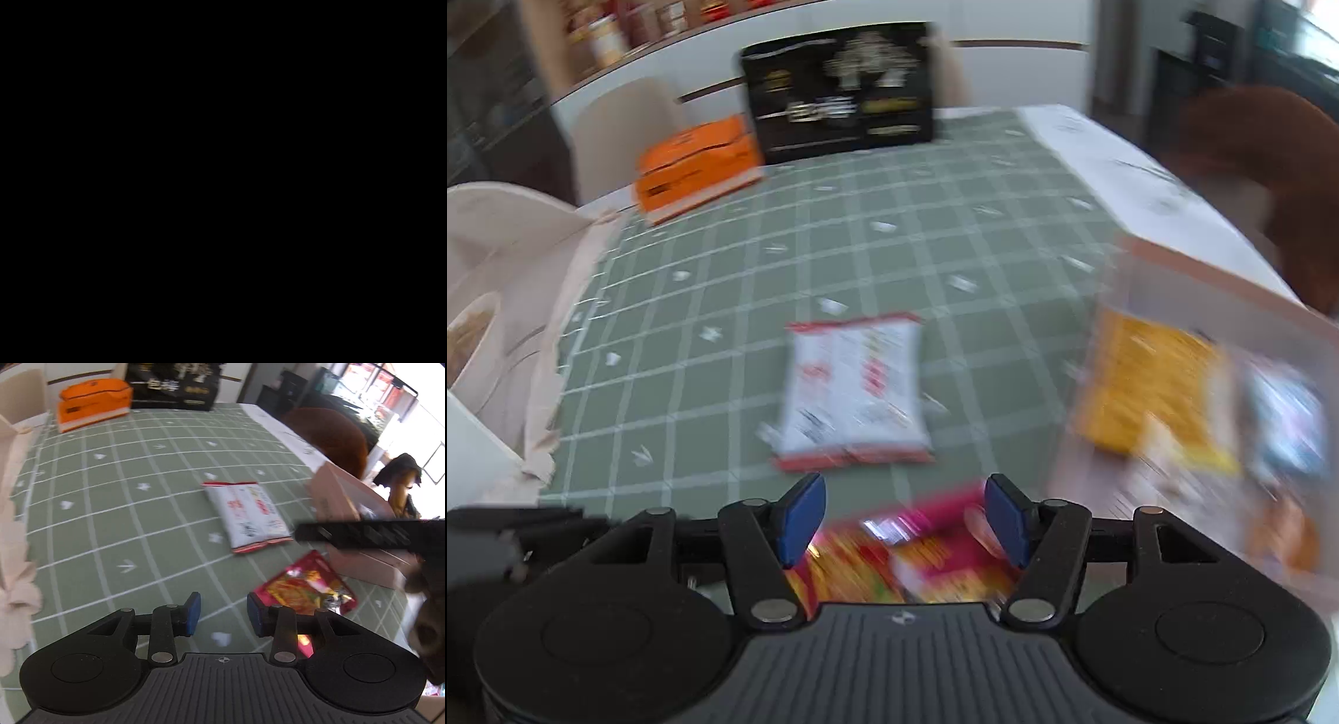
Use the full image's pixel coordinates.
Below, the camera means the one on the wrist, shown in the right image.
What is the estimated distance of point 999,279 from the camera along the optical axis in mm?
323

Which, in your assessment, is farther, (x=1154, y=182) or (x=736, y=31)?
(x=736, y=31)

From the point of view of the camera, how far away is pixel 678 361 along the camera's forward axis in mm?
308

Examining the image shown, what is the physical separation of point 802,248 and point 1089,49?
128.2 centimetres

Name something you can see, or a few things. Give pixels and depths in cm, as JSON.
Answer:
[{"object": "yellow packet", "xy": [1149, 388], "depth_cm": 20.4}, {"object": "pink cardboard box", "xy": [1220, 388], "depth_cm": 21.2}, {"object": "red packet", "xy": [915, 559], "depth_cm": 19.3}]

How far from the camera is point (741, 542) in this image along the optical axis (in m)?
0.072

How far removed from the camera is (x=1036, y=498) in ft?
0.703

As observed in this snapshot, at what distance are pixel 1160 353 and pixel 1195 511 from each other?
90 mm

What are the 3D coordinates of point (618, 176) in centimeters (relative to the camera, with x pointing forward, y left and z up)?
(99.2, 78.4, 53.9)

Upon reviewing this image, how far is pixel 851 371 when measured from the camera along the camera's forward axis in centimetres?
25.8

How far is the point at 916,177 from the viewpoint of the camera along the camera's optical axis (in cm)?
43.5

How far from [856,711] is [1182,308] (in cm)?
30.7

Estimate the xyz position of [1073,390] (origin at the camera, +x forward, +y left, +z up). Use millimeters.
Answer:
(253, -111, -17)

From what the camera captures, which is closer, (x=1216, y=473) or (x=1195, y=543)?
(x=1195, y=543)

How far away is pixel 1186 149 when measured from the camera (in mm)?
752

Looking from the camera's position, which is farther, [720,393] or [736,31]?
[736,31]

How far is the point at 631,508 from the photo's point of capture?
0.233m

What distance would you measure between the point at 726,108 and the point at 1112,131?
2.294 meters
